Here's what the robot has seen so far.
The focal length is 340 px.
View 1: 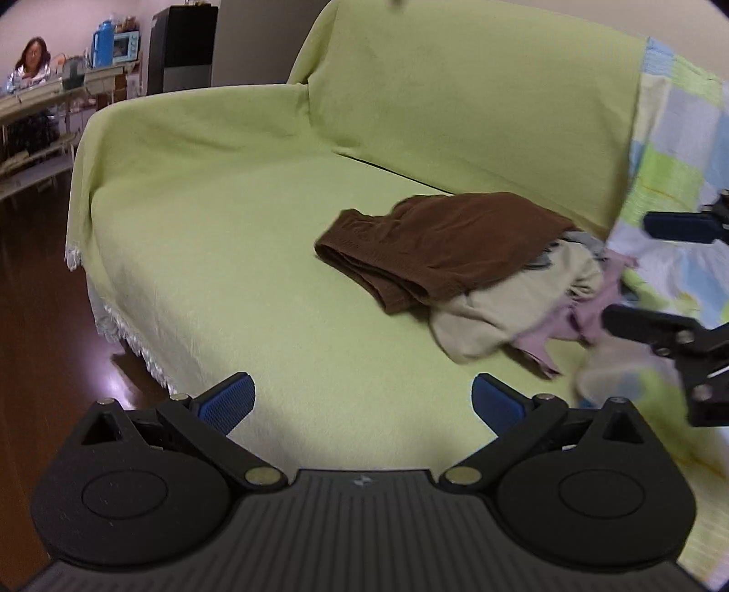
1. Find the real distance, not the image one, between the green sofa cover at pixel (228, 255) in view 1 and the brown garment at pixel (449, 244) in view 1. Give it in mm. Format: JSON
{"value_mm": 247}
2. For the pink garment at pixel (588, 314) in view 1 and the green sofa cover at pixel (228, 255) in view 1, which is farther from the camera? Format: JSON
{"value": "green sofa cover"}
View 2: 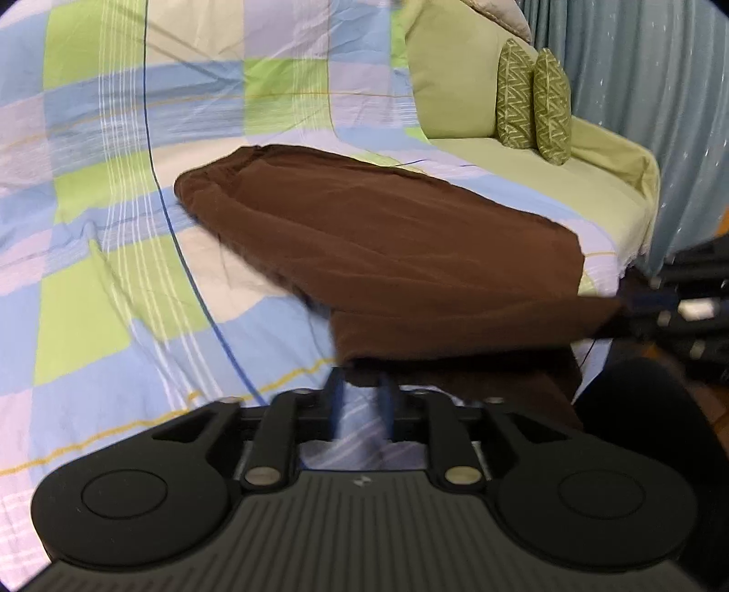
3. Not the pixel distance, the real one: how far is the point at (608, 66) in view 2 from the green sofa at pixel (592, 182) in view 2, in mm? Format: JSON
{"value_mm": 796}
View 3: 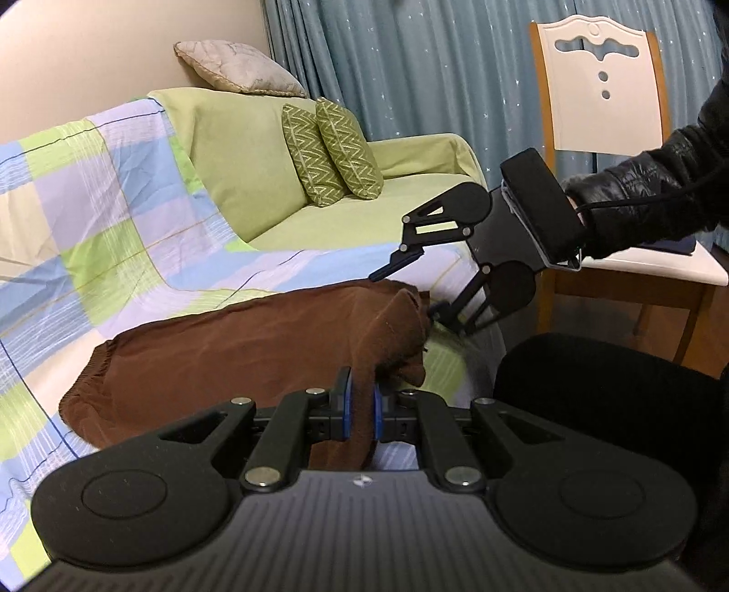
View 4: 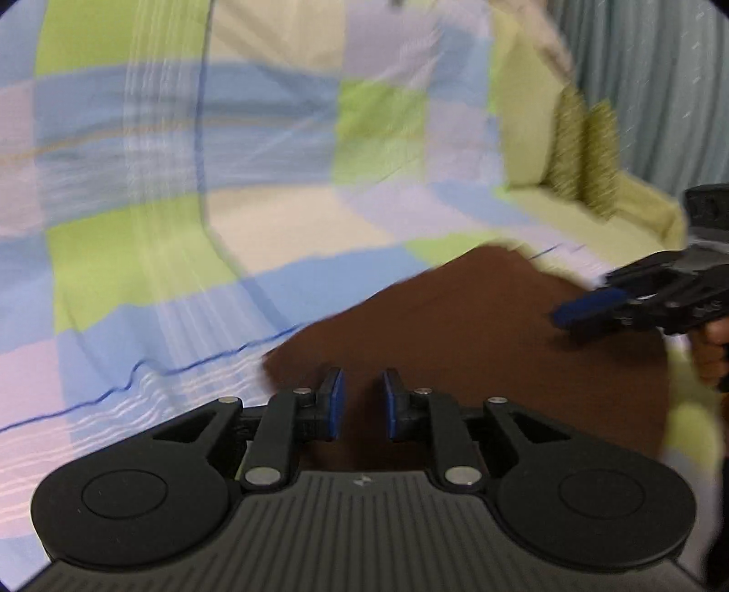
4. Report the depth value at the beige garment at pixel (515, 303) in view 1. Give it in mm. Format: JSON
{"value_mm": 305}
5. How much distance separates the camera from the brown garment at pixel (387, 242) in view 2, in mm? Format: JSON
{"value_mm": 261}
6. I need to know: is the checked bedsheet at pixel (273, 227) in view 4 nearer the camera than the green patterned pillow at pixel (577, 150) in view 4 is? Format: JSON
{"value": true}
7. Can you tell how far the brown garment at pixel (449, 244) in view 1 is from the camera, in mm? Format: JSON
{"value_mm": 350}
